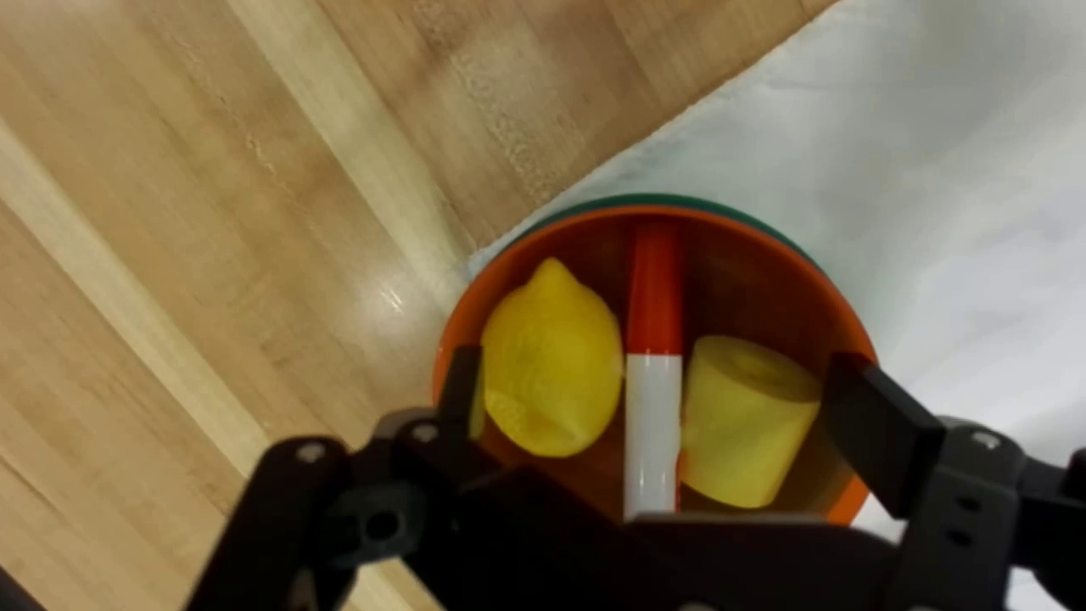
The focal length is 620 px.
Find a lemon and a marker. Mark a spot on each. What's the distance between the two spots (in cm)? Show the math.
Lemon: pixel (552, 361), depth ≈ 16.9 cm
Marker: pixel (652, 424), depth ≈ 17.2 cm
Offset across the image ≈ 3.3 cm
Depth offset = 17.2 - 16.9 = 0.3 cm
Total distance = √(offset across the image² + depth offset²) = √(3.3² + 0.3²) = 3.3 cm
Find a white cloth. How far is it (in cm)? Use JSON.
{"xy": [958, 212], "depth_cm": 19.2}
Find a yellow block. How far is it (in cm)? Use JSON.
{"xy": [755, 433], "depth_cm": 16.9}
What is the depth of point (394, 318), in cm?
24.0
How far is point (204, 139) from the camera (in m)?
0.223
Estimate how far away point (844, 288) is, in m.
0.207
